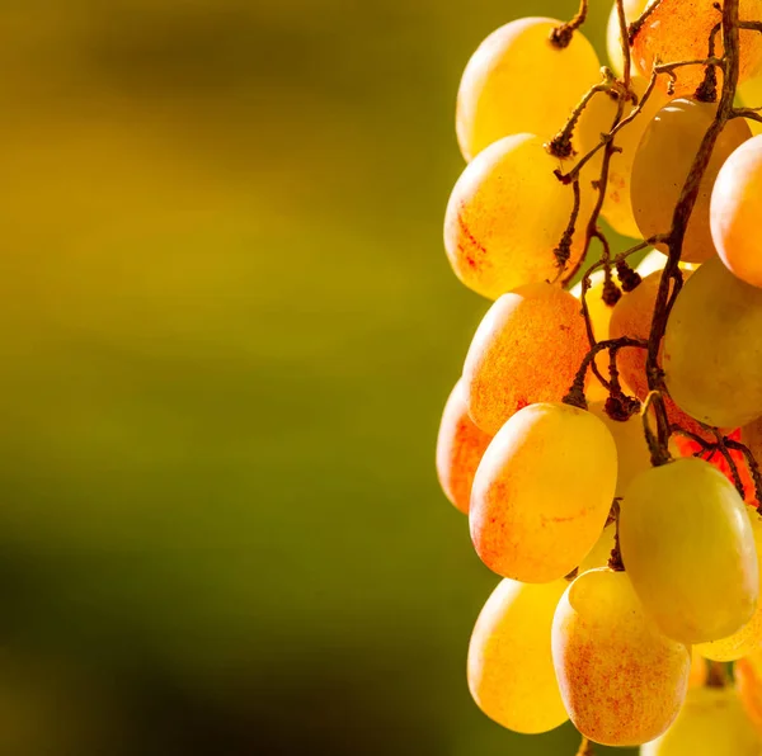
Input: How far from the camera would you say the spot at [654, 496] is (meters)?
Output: 0.176 m
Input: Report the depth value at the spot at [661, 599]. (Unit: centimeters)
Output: 17.5 cm
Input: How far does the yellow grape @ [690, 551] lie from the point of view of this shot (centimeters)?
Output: 17.3 cm
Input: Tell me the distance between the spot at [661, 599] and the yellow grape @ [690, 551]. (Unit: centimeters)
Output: 0.7 cm
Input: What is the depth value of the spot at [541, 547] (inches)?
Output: 7.3 in
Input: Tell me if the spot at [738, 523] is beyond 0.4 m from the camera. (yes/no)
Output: No
